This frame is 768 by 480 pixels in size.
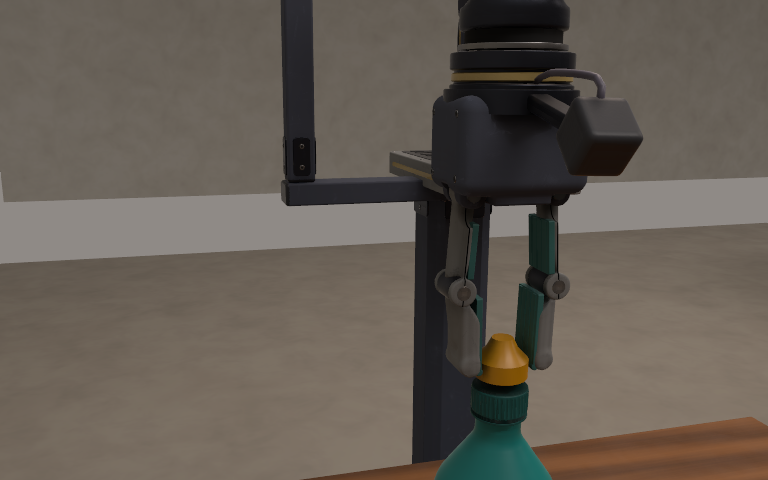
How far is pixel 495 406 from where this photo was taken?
0.383 metres

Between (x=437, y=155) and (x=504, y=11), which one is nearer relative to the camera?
(x=504, y=11)

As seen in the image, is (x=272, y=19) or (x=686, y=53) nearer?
(x=272, y=19)

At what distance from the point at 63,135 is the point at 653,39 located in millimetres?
6615

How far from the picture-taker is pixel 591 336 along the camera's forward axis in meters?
3.156

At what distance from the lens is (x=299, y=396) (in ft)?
8.271

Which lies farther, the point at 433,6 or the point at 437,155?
the point at 433,6

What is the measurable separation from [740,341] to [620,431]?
46.05 inches

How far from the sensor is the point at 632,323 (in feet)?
10.945

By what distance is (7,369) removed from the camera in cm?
275.0

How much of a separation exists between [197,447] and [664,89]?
7867 millimetres

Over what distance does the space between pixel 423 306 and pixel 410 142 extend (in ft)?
22.693

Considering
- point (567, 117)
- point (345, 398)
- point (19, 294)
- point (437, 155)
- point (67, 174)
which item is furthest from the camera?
point (67, 174)

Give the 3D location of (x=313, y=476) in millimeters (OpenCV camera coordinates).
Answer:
(-200, 672, 1999)

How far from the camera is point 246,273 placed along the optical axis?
421.1 centimetres

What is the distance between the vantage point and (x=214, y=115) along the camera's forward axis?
7.173 meters

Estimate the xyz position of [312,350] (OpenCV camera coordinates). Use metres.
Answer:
(-0.302, 0.466, 2.968)

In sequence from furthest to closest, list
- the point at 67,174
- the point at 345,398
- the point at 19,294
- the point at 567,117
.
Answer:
the point at 67,174 > the point at 19,294 > the point at 345,398 > the point at 567,117

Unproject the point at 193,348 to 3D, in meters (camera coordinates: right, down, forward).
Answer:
(-0.808, 0.460, 2.984)

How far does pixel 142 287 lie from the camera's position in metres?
3.901

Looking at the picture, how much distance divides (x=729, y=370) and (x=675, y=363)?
198 millimetres

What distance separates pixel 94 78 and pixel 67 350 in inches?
180.98

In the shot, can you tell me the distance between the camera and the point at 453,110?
1.138 ft
